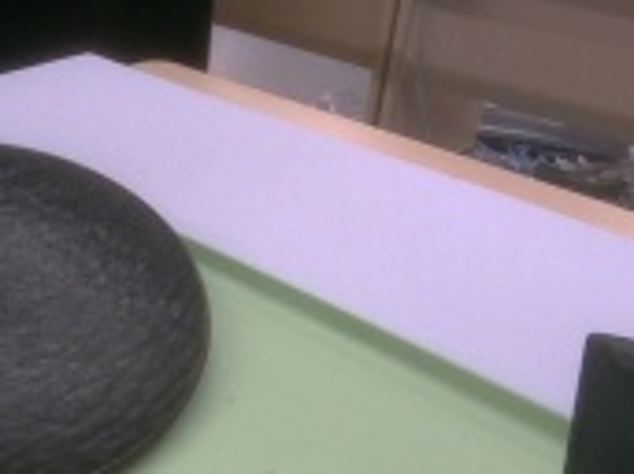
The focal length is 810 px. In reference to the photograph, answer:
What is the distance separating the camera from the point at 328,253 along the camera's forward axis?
0.489 m

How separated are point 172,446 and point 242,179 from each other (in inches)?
10.75

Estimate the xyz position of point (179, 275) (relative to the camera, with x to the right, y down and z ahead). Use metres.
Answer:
(-0.068, 0.019, 0.389)

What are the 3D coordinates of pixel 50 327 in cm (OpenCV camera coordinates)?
(-12.2, 4.1, 35.3)

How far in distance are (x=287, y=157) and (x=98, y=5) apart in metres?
0.533

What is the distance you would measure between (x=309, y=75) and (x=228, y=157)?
1684 mm

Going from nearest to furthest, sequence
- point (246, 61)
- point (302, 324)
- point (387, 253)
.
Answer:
point (302, 324), point (387, 253), point (246, 61)

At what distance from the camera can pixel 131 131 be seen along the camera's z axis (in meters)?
0.621

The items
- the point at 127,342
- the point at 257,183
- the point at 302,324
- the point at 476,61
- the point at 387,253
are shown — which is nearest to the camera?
the point at 127,342

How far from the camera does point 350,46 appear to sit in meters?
2.119

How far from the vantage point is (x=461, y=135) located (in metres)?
2.386

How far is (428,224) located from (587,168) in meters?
2.107

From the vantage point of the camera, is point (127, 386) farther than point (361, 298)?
No

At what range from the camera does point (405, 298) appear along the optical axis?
1.495 ft

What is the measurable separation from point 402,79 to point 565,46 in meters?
0.397

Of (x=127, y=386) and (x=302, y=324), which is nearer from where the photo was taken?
(x=127, y=386)

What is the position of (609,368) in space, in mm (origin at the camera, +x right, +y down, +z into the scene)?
(32, 15, 96)

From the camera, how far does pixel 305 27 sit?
7.165 feet

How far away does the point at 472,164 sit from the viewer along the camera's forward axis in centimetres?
70.3

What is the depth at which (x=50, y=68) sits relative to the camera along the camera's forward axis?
0.722 m

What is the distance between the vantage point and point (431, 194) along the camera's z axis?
0.581 metres

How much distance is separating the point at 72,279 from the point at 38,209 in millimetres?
46
